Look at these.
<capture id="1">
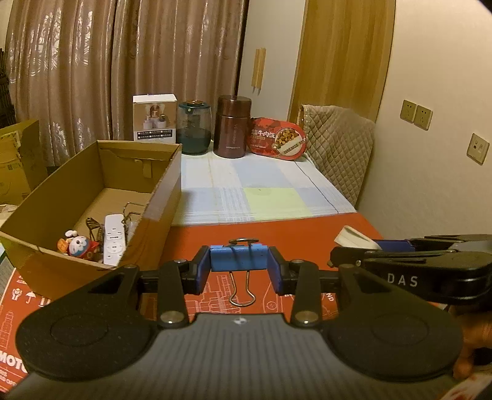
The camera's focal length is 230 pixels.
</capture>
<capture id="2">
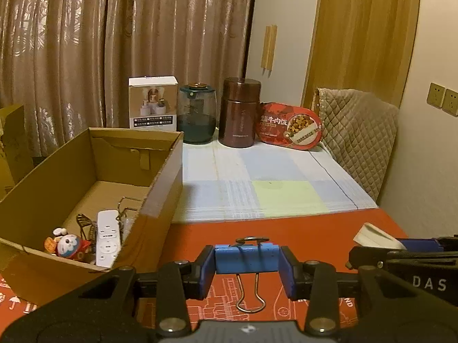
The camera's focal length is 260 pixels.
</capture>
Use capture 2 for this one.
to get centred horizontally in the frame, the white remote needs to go right.
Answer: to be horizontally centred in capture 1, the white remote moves right.
